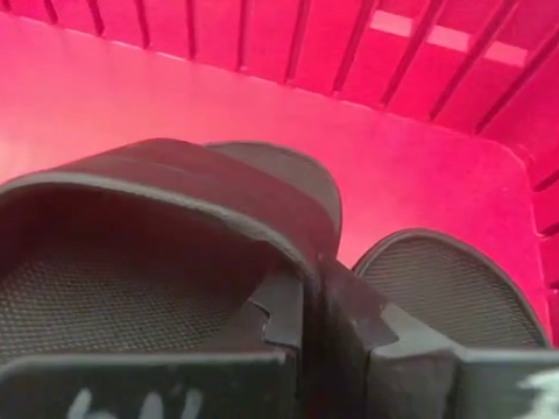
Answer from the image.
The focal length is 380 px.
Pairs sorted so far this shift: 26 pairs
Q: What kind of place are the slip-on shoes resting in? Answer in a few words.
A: A bin with ribbed sides
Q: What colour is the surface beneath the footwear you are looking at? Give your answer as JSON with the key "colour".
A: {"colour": "pink"}
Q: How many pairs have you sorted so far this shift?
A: I have sorted 26 pairs so far this shift.
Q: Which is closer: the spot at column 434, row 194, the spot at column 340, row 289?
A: spot at column 340, row 289
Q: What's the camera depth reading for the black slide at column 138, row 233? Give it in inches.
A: 5.5
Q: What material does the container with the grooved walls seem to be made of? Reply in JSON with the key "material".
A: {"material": "plastic"}
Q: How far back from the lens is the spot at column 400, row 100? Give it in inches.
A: 9.7
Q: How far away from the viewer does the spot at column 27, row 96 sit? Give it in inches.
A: 9.0
